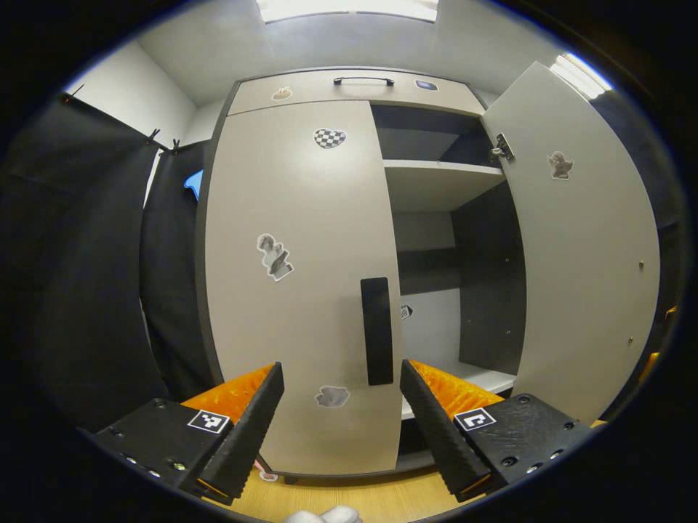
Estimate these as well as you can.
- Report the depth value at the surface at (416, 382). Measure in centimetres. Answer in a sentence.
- The surface at (416, 382) is at a depth of 11.1 cm.
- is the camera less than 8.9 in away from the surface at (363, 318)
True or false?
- False
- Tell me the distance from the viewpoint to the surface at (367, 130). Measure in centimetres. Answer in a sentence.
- The distance from the camera to the surface at (367, 130) is 30.8 cm.
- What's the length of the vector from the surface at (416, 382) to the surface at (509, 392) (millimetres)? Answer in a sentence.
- Measured point to point, the surface at (416, 382) and the surface at (509, 392) are 383 mm apart.
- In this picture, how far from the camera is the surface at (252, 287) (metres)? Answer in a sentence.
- Along the camera's viewing axis, the surface at (252, 287) is 0.270 m out.
